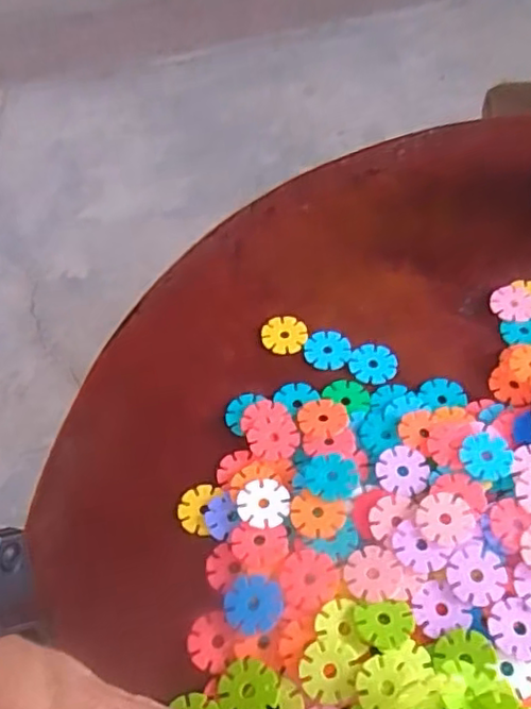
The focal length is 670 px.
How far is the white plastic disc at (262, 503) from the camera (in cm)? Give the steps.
Opposite edges: (235, 501), (290, 501)
Physical span ≈ 3.3 cm
Span in pixels = 290 - 235 = 55 px
Distance = focal length * physical span / span in pixels = 670 * 3.3 / 55 = 40.2 cm
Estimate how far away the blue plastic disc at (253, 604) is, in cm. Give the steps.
Opposite edges: (222, 604), (284, 604)
Physical span ≈ 3.4 cm
Span in pixels = 284 - 222 = 62 px
Distance = focal length * physical span / span in pixels = 670 * 3.4 / 62 = 36.7 cm
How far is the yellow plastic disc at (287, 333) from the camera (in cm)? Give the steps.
Opposite edges: (260, 335), (308, 335)
Physical span ≈ 3.5 cm
Span in pixels = 308 - 260 = 48 px
Distance = focal length * physical span / span in pixels = 670 * 3.5 / 48 = 48.9 cm
